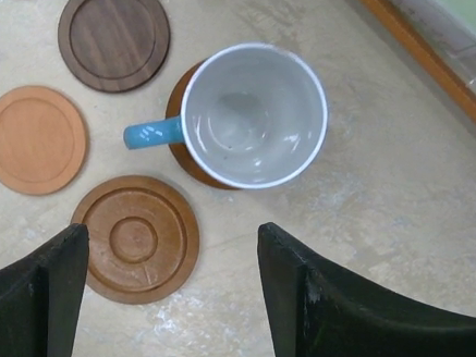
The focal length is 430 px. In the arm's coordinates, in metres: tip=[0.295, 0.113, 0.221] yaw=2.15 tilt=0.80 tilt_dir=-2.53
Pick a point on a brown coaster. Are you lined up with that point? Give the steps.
Brown coaster: pixel (143, 225)
Where the gripper would land if it went straight down: (184, 179)
Gap right in the image: about -0.035 m
Gap up in the image: about -0.038 m
Image right, in the arm's axes = (cos(yaw), sin(yaw)) = (cos(2.15), sin(2.15)) = (-0.547, 0.837)
Image up, in the arm's axes = (-sin(yaw), cos(yaw)) = (-0.837, -0.547)
Move = gap right * image right + gap up * image up = -0.035 * (-0.547, 0.837) + (-0.038) * (-0.837, -0.547) = (0.051, -0.009) m
Target = tip + move = (0.295, 0.113) + (0.051, -0.009) = (0.346, 0.104) m
Length of the move = sqrt(0.051^2 + (-0.009)^2) = 0.052 m
Lined up (within 0.02 m)? 0.052 >= 0.02, so no
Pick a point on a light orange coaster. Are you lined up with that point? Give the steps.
Light orange coaster: pixel (34, 142)
Where the gripper would land if it went straight down: (184, 179)
Gap right in the image: about -0.125 m
Gap up in the image: about 0.032 m
Image right, in the arm's axes = (cos(yaw), sin(yaw)) = (cos(2.15), sin(2.15)) = (-0.547, 0.837)
Image up, in the arm's axes = (-sin(yaw), cos(yaw)) = (-0.837, -0.547)
Move = gap right * image right + gap up * image up = -0.125 * (-0.547, 0.837) + 0.032 * (-0.837, -0.547) = (0.042, -0.122) m
Target = tip + move = (0.295, 0.113) + (0.042, -0.122) = (0.337, -0.009) m
Length of the move = sqrt(0.042^2 + (-0.122)^2) = 0.129 m
Lined up (within 0.02 m)? 0.129 >= 0.02, so no
